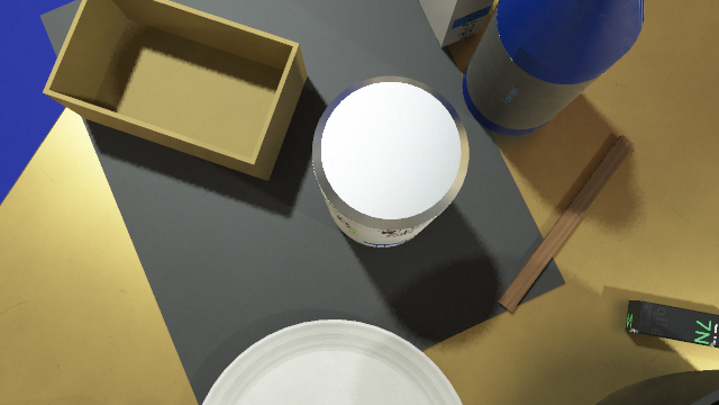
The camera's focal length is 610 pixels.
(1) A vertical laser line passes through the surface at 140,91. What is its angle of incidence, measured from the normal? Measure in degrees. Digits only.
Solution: 0
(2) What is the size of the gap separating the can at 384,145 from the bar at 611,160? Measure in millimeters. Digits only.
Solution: 61
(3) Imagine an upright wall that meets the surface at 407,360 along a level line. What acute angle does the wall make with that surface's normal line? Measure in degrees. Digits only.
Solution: 28
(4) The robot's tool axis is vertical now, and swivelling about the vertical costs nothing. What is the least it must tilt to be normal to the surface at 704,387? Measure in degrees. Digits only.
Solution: 88
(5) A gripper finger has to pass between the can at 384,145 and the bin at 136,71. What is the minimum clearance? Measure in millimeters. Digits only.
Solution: 35
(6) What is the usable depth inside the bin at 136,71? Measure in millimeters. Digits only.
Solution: 49
